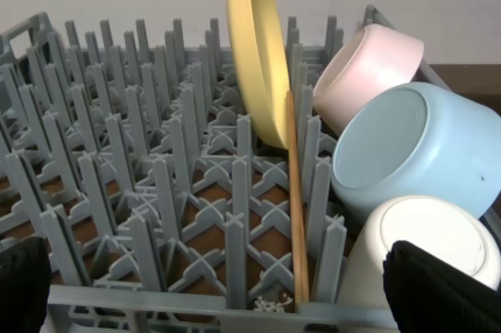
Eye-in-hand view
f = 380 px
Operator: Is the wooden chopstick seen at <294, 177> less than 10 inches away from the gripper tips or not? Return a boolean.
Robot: true
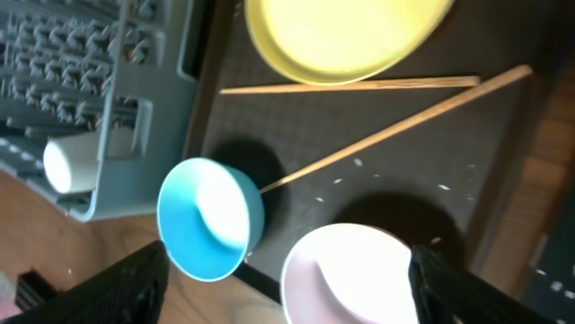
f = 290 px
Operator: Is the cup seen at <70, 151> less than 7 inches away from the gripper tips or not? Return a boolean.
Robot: false
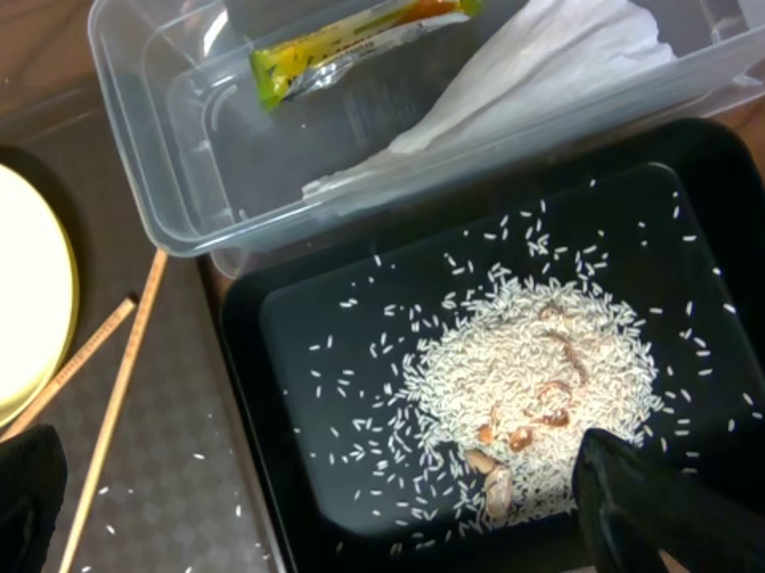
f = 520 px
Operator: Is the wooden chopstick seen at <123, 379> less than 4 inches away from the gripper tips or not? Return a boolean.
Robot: false
